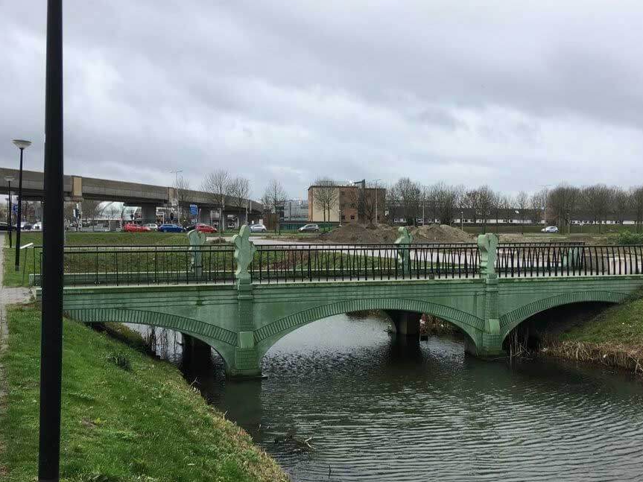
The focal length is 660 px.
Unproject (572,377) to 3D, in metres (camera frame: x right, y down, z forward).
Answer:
(6.87, 3.73, 17.43)

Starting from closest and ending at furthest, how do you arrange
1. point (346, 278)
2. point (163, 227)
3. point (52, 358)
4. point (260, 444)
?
1. point (52, 358)
2. point (260, 444)
3. point (346, 278)
4. point (163, 227)

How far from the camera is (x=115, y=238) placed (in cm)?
4901

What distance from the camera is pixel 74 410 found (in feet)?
25.3

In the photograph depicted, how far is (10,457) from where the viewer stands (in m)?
5.87

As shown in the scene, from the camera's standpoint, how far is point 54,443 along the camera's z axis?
5.03 metres

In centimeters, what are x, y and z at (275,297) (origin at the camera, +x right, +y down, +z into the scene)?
(-119, 148, 1712)

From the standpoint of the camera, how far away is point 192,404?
10986 millimetres

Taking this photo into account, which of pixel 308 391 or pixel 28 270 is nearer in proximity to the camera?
pixel 308 391

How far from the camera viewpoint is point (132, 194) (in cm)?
6905

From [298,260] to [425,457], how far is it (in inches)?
865

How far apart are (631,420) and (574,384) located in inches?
124

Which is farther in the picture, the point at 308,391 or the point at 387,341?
the point at 387,341

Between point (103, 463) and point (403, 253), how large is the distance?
1412 centimetres

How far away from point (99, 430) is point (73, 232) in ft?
192

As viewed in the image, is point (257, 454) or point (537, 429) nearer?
point (257, 454)

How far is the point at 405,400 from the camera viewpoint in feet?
50.6

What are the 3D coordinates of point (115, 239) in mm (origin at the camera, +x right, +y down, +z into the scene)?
(-14202, -54, 46418)

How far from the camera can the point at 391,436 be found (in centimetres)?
1267

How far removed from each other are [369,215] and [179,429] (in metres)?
70.1

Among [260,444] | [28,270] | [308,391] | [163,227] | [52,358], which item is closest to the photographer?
[52,358]

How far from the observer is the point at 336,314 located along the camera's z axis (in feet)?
58.1

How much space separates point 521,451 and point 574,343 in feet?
29.6
